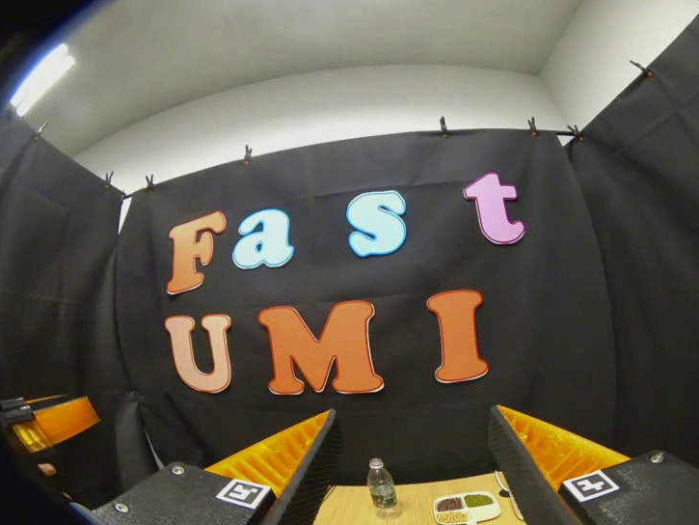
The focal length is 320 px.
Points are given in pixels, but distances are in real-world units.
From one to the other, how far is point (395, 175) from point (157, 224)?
3.174 feet

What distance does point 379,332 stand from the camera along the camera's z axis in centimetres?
85.5

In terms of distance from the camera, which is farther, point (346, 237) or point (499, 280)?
point (346, 237)

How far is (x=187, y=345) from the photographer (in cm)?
91.4

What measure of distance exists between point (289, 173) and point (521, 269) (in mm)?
895

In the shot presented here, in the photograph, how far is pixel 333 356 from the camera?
85.2 centimetres

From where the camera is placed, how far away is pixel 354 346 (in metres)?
0.852

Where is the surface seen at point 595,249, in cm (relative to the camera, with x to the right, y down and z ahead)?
(83.8, -6.5, 81.9)

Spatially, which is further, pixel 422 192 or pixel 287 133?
pixel 287 133

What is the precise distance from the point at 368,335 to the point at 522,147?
3.370 feet

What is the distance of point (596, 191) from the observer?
2.890ft

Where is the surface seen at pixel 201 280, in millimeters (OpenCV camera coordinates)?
(-512, 61, 976)

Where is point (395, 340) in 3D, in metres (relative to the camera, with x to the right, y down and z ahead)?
(0.126, 0.249, 0.841)

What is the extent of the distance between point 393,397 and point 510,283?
0.522 m

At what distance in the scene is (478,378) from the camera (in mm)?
762

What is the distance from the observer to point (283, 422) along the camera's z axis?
0.815m

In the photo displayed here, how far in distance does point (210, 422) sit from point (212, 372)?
8.27 inches

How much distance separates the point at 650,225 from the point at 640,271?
18.4 centimetres

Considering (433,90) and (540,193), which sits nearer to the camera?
(540,193)

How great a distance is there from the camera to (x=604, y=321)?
72.4 cm

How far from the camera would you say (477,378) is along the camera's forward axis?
30.02 inches

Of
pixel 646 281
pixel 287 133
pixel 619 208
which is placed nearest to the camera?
pixel 646 281

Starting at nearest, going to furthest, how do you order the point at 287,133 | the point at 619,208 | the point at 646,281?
the point at 646,281 < the point at 619,208 < the point at 287,133
